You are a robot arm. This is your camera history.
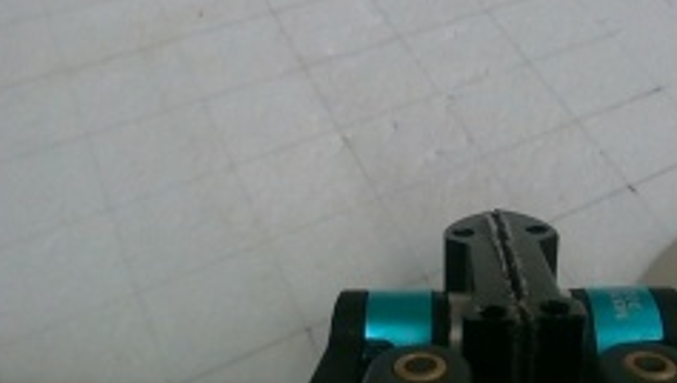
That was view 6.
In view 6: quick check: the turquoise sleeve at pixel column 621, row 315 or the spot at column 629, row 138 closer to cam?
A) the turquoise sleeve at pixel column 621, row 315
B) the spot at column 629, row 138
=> A
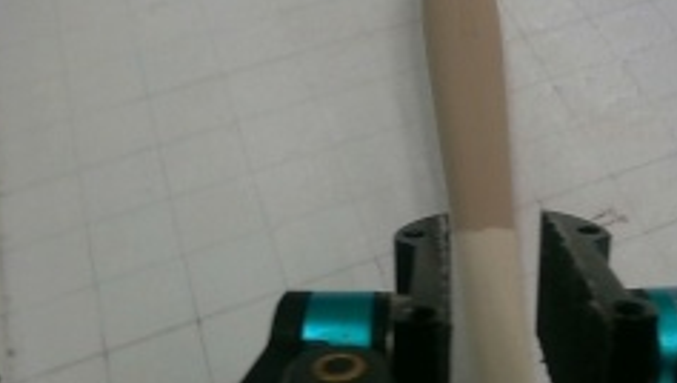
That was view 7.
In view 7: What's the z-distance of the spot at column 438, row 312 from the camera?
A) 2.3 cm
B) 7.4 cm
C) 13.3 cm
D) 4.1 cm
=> B
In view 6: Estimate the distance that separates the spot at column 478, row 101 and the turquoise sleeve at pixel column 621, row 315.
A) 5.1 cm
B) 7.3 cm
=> B
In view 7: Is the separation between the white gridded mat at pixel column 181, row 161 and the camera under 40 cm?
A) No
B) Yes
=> B
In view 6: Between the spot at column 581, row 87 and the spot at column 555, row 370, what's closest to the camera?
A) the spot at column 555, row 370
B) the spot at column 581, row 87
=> A
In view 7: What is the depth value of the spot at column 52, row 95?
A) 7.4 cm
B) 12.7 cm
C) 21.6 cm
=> C
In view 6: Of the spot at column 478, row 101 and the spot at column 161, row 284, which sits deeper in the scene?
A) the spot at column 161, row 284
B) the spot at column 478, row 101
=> B
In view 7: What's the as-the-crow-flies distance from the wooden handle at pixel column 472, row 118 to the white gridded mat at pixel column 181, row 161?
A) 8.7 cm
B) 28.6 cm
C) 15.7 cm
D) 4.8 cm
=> A
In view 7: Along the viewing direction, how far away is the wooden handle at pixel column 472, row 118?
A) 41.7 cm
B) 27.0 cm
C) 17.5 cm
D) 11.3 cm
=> C
